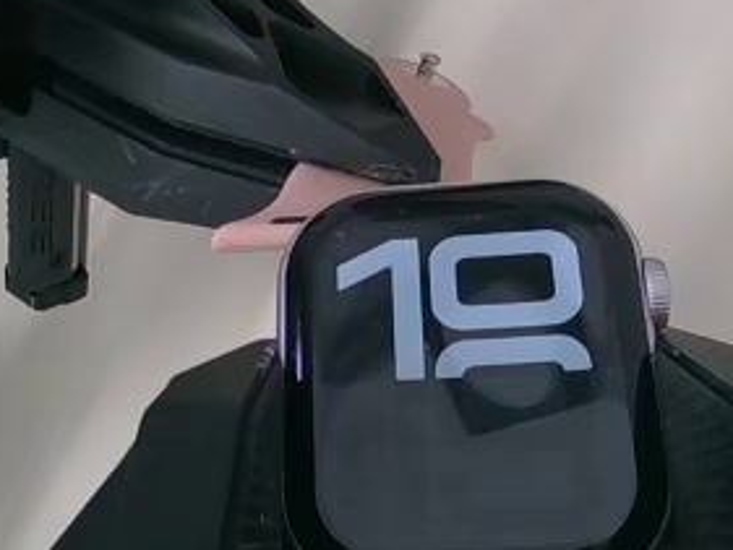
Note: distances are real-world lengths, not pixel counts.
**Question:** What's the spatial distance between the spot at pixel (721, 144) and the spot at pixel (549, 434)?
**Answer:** 4 in

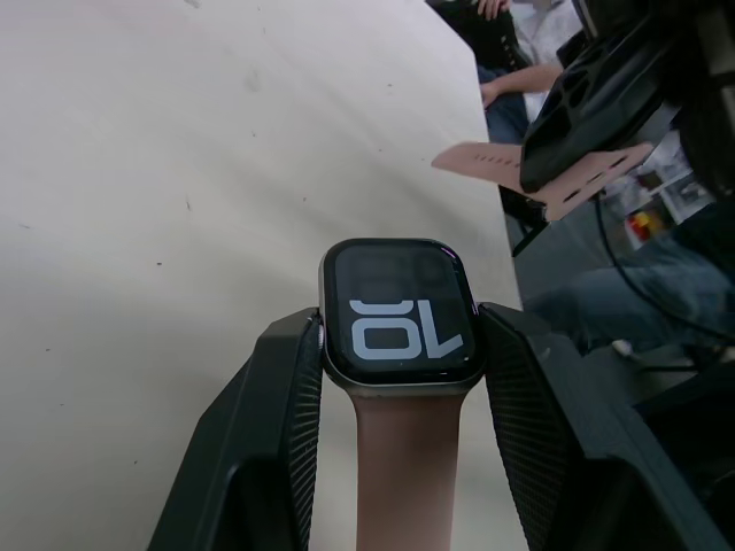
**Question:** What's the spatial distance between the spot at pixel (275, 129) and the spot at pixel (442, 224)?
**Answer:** 4 in

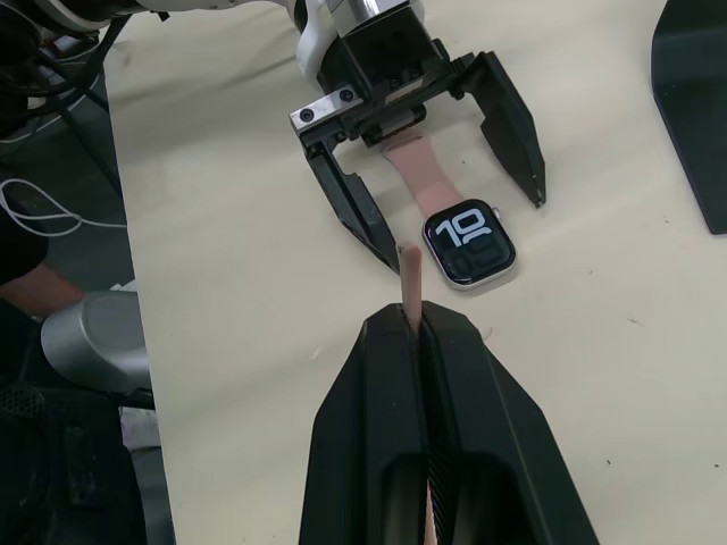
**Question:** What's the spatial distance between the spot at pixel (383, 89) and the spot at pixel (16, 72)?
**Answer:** 10 in

